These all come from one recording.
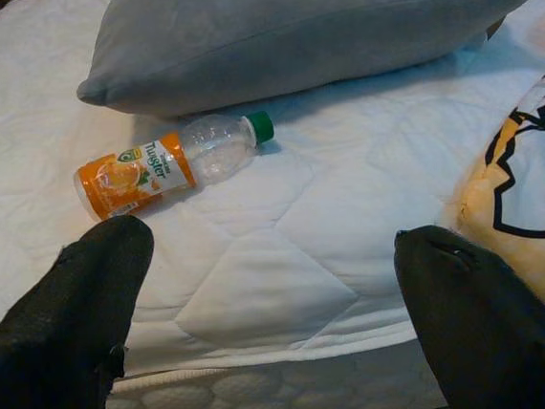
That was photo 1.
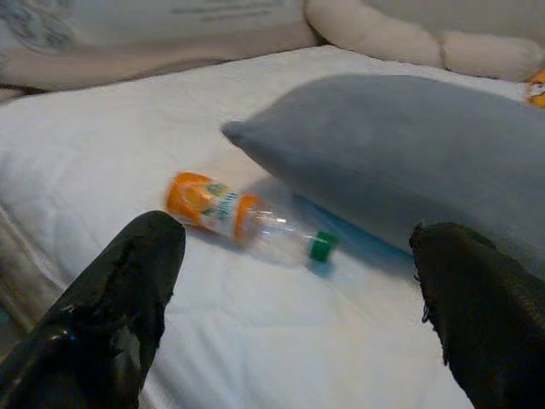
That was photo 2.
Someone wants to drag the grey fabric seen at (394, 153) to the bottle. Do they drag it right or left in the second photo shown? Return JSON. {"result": "left"}
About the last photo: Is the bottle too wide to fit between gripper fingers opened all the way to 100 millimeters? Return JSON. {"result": false}
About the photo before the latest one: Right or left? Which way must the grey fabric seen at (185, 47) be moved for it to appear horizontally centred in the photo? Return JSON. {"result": "right"}
